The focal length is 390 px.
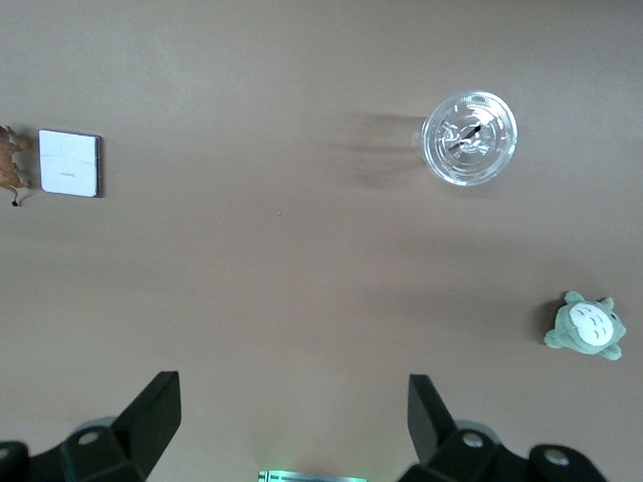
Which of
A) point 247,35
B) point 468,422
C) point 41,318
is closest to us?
point 247,35

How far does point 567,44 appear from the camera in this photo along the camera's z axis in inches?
20.38

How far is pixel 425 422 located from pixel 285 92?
19.39 inches

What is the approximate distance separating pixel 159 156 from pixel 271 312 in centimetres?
28.4

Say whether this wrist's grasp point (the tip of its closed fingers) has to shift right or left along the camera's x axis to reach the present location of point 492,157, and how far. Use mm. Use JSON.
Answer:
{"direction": "right", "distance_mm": 190}

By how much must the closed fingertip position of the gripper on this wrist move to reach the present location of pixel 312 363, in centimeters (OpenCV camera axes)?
(-0.7, 13.5, 46.5)

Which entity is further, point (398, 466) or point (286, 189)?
point (398, 466)

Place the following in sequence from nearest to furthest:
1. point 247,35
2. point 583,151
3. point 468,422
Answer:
1. point 247,35
2. point 583,151
3. point 468,422

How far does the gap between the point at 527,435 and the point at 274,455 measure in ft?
1.441

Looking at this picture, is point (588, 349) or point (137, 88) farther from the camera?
point (588, 349)

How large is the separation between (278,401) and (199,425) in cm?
14.4

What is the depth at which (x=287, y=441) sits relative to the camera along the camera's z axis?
0.664 meters

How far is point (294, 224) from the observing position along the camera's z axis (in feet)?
1.886

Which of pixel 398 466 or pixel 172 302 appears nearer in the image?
pixel 172 302

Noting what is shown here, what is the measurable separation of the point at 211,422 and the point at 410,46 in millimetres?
659

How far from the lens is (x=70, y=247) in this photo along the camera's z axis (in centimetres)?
58.0

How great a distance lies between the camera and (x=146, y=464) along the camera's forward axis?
123 mm

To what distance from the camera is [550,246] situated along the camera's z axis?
0.586 meters

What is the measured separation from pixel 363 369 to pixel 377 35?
1.627 ft

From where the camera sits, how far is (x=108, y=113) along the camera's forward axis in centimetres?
53.5

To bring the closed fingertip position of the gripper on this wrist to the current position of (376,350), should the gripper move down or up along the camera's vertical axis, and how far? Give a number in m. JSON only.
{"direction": "down", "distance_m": 0.115}

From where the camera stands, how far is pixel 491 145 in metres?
0.408

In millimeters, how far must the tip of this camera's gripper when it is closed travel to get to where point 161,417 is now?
55

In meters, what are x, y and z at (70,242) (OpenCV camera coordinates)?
(-0.380, 0.000, 0.578)

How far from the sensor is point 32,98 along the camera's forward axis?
1.737ft

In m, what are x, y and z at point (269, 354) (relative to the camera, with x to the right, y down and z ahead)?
(-0.087, 0.181, 0.625)

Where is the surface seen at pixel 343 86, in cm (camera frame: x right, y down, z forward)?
(2.6, -21.3, 52.9)
